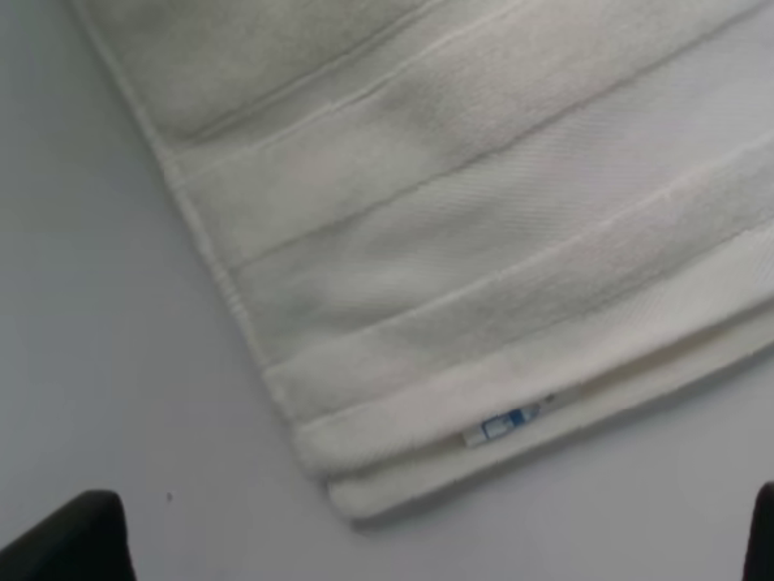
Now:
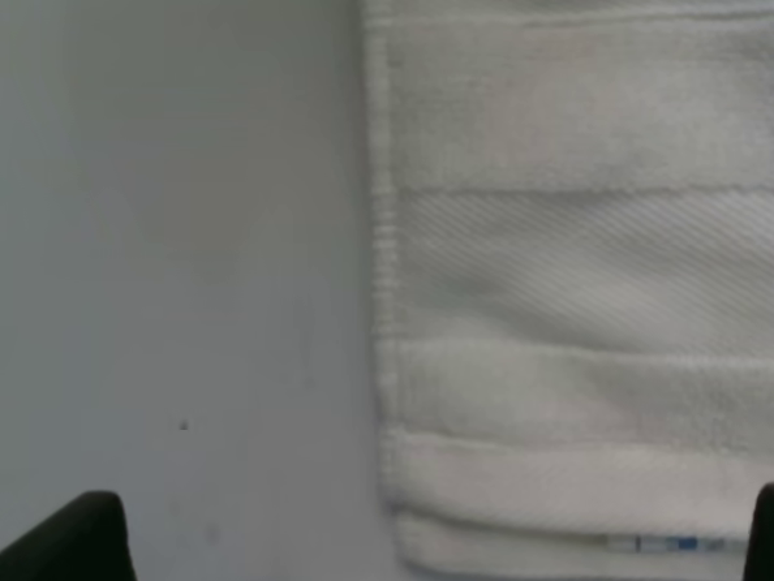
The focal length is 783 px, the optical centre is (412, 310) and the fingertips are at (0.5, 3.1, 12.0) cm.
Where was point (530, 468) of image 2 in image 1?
[387, 410]
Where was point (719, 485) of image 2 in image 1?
[512, 368]
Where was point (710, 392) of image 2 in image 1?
[476, 309]
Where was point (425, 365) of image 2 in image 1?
[295, 373]
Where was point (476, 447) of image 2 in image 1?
[349, 412]
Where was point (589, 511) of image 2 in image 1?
[439, 422]
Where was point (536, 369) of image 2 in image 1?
[365, 346]
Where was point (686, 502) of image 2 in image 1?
[496, 389]
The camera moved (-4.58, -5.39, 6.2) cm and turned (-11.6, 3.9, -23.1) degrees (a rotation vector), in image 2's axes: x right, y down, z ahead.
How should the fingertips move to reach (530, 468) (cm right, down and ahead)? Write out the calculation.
Match in image 1: (387, 410)
Lens distortion: small
Without the rotation = (387, 410) rotated by (11.6, -3.9, 23.1) degrees = (329, 227)
Shift in y = 227 - 468 = -241 px
Pixels from centre = 227 - 310 = -83 px
Depth = (focal length · move down - pixels from centre · move ahead) / shift = (783 · (-5.39) - (-83) · 6.2) / (-241) = (-4220.37 - (-514.6)) / (-241) = -3705.77 / (-241) = 15.4 cm
Right of the camera = (x - centre x) · depth / focal length = (530 - 412) · 15.4 / 783 = 2.3 cm
Down from the camera = (y - centre y) · depth / focal length = (468 - 310) · 15.4 / 783 = 3.1 cm
Offset = (right, down, depth) - fingertips = (2.3, 3.1, 15.4) - (0.5, 3.1, 12.0) = (1.8, 0.0, 3.4) cm
If I closed now, would that point be between the fingertips? no
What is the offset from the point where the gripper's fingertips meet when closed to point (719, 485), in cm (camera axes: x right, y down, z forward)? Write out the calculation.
Match in image 1: (512, 368)
Lens distortion: small
Without the rotation = (512, 368) rotated by (11.6, -3.9, 23.1) degrees = (461, 237)
Shift in x = 461 - 719 = -258 px
Pixels from centre = 461 - 412 = 49 px
Depth = (focal length · move right - pixels from centre · move ahead) / shift = (783 · (-4.58) - 49 · 6.2) / (-258) = (-3586.14 - 303.8) / (-258) = -3889.94 / (-258) = 15.1 cm
Right of the camera = (x - centre x) · depth / focal length = (719 - 412) · 15.1 / 783 = 5.9 cm
Down from the camera = (y - centre y) · depth / focal length = (485 - 310) · 15.1 / 783 = 3.4 cm
Offset = (right, down, depth) - fingertips = (5.9, 3.4, 15.1) - (0.5, 3.1, 12.0) = (5.4, 0.3, 3.1) cm
If I closed now, would that point be between the fingertips? no
